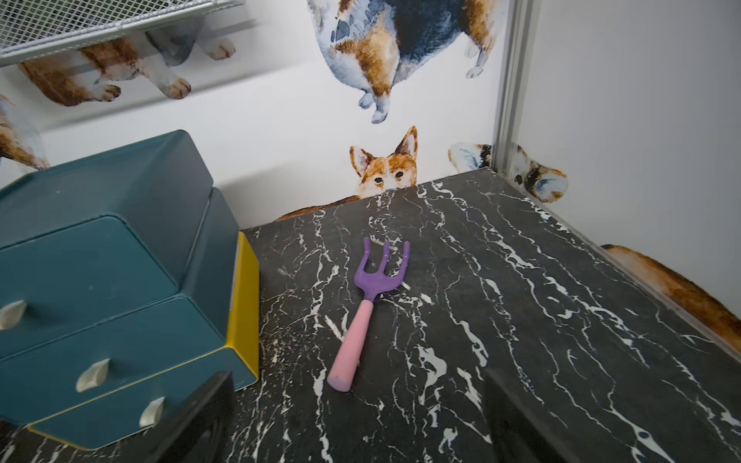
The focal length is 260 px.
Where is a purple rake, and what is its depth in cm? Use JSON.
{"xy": [374, 283], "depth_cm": 36.4}
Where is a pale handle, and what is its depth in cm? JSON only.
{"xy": [348, 355], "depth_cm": 28.2}
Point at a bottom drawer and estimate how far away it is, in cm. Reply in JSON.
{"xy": [104, 420], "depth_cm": 26.4}
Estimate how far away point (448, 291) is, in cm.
34.9
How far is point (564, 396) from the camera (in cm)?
24.0
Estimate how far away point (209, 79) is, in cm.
45.3
